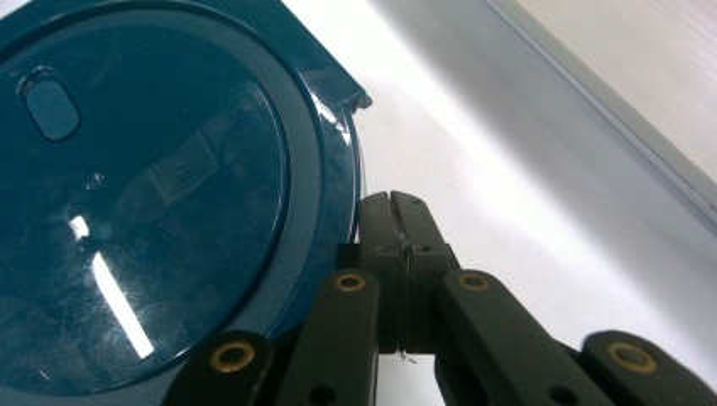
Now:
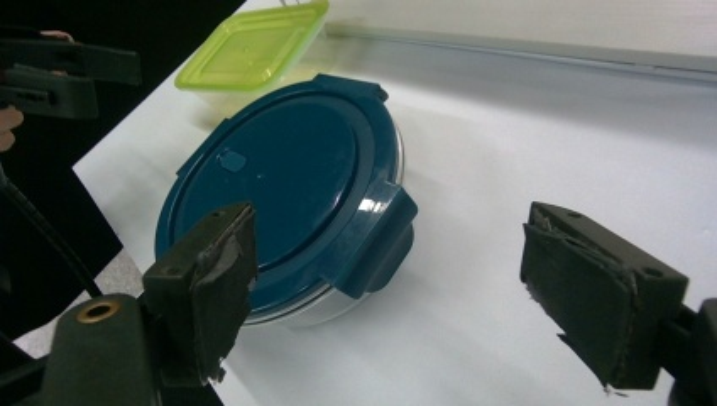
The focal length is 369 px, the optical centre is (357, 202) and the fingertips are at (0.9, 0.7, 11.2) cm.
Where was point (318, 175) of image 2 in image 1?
[196, 243]
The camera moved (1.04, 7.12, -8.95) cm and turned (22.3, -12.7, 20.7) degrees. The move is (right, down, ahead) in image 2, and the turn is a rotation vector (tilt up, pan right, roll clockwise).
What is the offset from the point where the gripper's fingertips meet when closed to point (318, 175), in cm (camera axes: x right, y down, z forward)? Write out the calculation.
Match in image 1: (196, 243)
Lens distortion: small
With the camera's turn undone = (196, 243) rotated by (-22.3, 12.7, -20.7) degrees = (322, 440)
Disparity in y = 440 - 175 = 265 px
Pixels from centre = 440 - 202 = 238 px
Depth = (focal length * move down - pixels from centre * move ahead) / disparity = (369 * 7.12 - 238 * (-8.95)) / 265 = (2627.28 - (-2130.1)) / 265 = 4757.38 / 265 = 18.0 cm
Right of the camera = (x - centre x) * depth / focal length = (318 - 357) * 18.0 / 369 = -1.9 cm
Down from the camera = (y - centre y) * depth / focal length = (175 - 202) * 18.0 / 369 = -1.3 cm
Offset = (right, down, depth) - fingertips = (-1.9, -1.3, 18.0) - (0.9, 0.7, 11.2) = (-2.8, -2.0, 6.8) cm
Is that point where the fingertips would close? no
